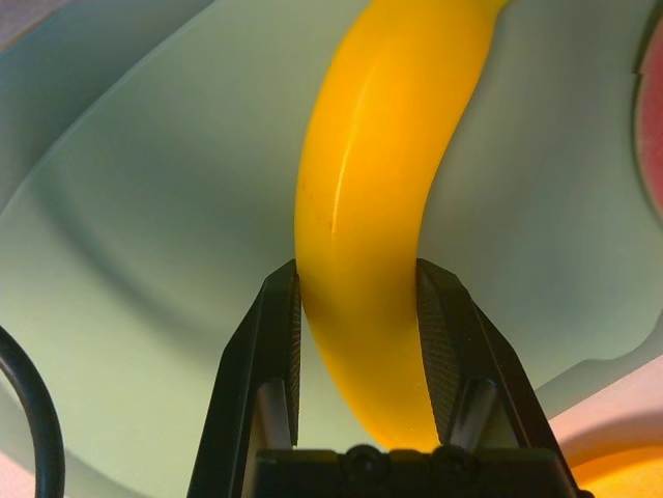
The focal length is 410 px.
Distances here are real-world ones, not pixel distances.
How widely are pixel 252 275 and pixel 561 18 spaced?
0.12 metres

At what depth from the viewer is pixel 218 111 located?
120mm

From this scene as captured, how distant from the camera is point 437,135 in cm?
10.7

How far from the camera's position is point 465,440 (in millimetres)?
87

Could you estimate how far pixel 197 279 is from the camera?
5.36 inches

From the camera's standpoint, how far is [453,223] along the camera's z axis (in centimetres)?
13.9

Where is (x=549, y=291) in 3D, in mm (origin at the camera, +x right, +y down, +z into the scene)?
(84, 16, 152)

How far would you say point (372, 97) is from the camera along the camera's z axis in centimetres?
9.7

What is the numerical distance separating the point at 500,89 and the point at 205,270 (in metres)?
0.11

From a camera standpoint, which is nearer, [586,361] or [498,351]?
[498,351]

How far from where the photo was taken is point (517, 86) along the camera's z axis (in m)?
0.12

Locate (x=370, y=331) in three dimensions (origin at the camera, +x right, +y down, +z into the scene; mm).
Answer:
(13, 24, 117)

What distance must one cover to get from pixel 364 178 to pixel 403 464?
0.06 m

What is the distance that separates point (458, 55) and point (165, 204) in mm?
94

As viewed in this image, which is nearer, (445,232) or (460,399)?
(460,399)

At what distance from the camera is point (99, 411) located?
149mm

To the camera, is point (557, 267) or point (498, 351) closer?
point (498, 351)

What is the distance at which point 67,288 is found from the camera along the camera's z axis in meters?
0.13

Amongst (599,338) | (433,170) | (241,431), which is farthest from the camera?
(599,338)

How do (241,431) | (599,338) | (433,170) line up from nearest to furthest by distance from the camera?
(241,431), (433,170), (599,338)

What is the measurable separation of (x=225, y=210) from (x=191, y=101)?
34 millimetres

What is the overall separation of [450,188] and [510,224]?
1.04 inches

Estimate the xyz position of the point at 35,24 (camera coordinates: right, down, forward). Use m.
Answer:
(-0.078, -0.060, 0.108)
